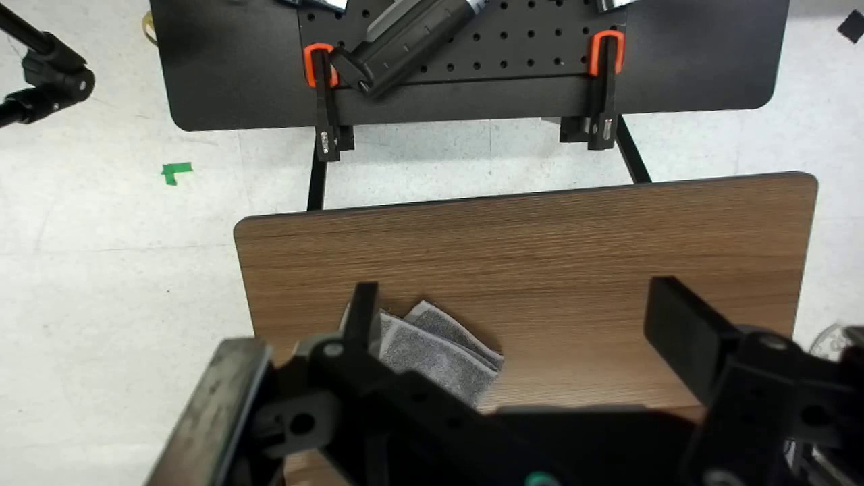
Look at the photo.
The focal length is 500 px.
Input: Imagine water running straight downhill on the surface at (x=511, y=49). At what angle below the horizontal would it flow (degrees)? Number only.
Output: 0
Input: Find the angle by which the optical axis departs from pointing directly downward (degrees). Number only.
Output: 18
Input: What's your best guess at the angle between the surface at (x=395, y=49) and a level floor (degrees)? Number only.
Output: 11
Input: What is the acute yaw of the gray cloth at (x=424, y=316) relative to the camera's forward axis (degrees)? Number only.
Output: 60
